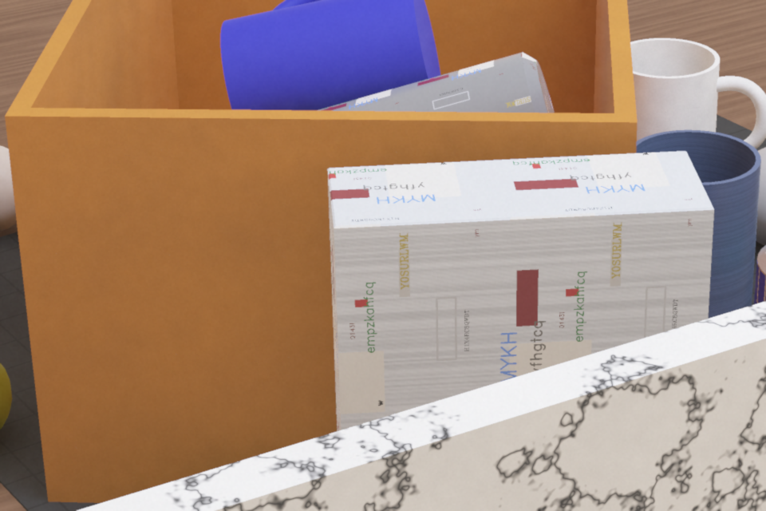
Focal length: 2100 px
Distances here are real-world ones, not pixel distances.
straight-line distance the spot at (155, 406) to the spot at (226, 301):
73 mm
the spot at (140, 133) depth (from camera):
1000 mm
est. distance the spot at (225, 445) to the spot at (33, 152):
184 mm
